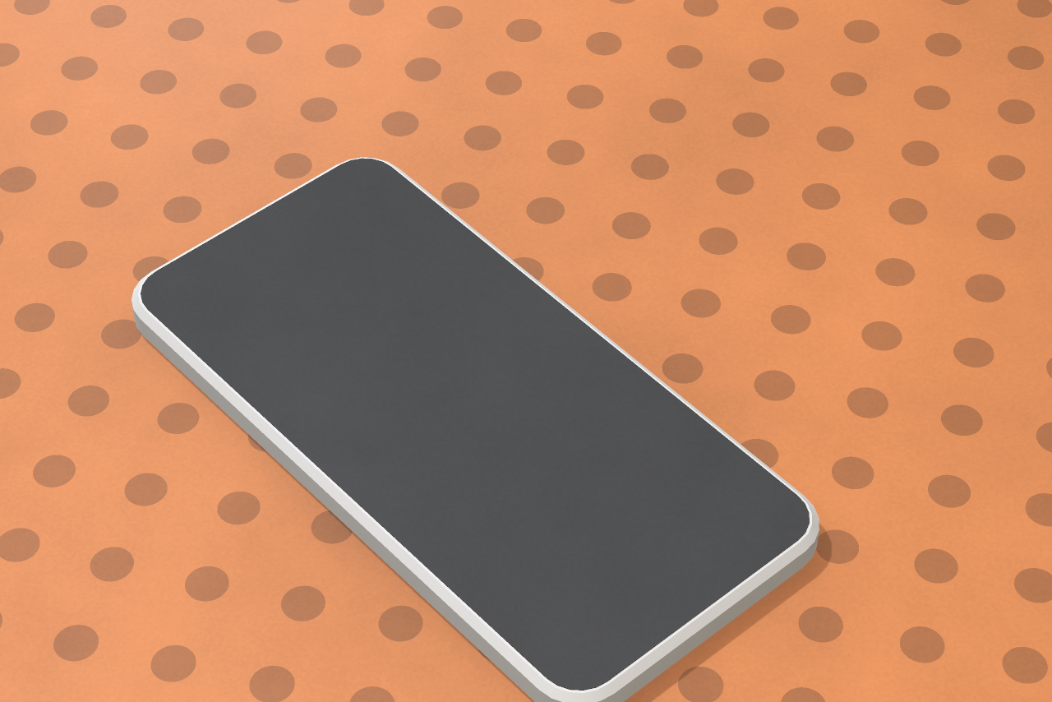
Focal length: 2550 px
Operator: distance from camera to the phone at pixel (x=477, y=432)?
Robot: 19.9 inches.
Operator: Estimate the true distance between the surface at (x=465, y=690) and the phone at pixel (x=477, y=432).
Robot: 2.2 inches.
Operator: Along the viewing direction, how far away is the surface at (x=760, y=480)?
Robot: 19.6 inches.
